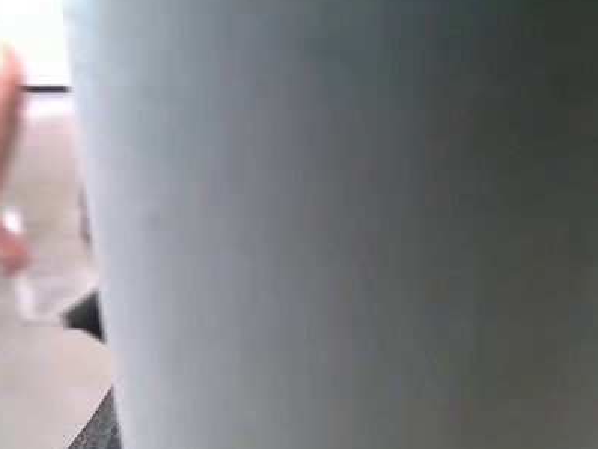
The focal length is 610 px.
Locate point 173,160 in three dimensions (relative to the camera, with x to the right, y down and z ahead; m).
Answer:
(-0.010, -0.005, 0.048)

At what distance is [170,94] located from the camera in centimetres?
4.7

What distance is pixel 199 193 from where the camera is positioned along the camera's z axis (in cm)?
4.8

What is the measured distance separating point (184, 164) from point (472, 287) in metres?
0.02

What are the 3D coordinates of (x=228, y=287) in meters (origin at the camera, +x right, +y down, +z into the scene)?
(-0.006, 0.005, 0.050)

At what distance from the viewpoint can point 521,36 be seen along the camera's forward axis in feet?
0.14

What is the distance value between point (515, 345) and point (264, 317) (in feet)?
0.07

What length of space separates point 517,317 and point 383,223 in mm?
13

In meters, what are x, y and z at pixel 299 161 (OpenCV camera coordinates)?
(0.000, -0.004, 0.045)

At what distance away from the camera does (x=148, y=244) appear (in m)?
0.05

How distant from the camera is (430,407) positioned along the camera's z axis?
0.05 m

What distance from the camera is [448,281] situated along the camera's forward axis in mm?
47

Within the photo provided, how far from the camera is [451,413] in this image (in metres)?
0.05

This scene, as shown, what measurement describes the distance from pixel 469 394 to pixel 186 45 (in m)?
0.04

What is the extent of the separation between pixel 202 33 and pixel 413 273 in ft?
0.08

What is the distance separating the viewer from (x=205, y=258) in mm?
50

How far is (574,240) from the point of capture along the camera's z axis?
1.82 inches

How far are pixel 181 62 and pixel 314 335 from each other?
2.4 cm
